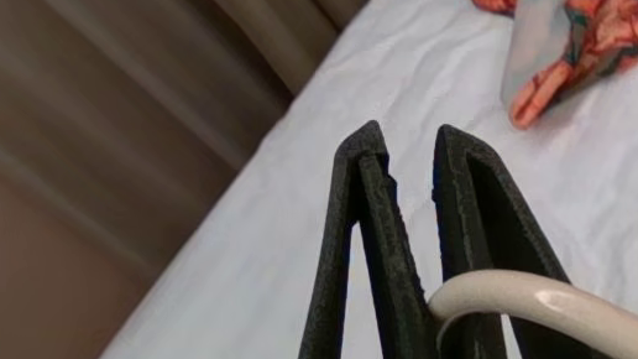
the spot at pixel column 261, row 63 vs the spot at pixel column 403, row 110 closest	the spot at pixel column 403, row 110
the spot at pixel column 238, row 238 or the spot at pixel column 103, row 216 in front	the spot at pixel column 238, row 238
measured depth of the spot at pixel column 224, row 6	1.64 metres
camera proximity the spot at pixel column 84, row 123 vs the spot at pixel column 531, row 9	the spot at pixel column 531, row 9
